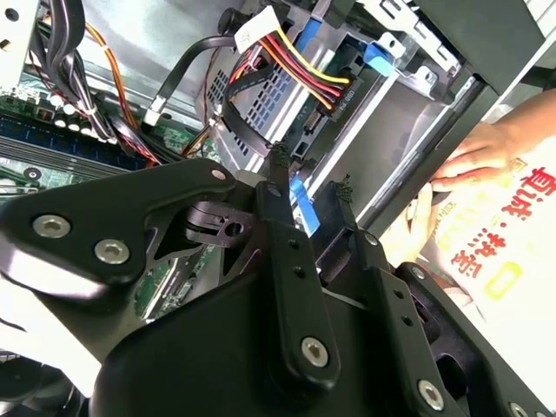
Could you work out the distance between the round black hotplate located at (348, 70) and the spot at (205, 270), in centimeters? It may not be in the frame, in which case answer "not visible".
not visible
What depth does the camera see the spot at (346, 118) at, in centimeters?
19.6 centimetres
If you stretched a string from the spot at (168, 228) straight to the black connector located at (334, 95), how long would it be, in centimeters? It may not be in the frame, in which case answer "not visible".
11.5 centimetres
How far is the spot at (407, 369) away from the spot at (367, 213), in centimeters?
17.0 centimetres
